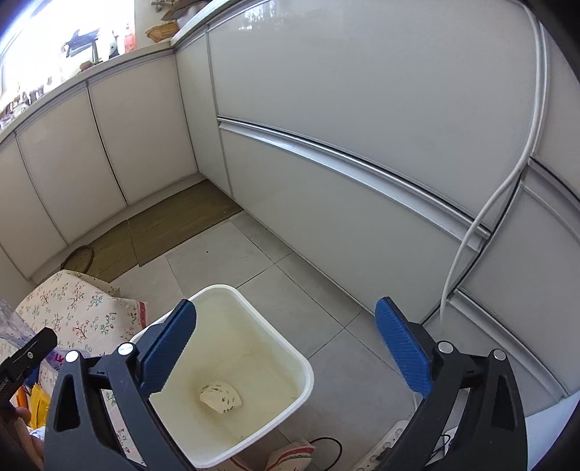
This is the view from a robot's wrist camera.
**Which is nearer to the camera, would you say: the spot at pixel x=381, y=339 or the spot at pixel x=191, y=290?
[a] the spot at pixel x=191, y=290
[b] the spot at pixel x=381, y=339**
[b]

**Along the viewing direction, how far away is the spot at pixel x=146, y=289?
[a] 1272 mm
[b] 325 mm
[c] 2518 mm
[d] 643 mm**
[d]

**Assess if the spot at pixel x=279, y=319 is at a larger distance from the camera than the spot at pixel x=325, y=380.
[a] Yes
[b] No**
[a]

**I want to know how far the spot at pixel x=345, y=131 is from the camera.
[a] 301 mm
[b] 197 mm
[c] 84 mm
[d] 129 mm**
[a]

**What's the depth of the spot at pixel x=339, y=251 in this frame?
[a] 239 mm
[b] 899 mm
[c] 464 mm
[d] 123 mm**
[c]

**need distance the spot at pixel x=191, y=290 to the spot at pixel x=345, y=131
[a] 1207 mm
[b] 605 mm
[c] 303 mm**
[b]

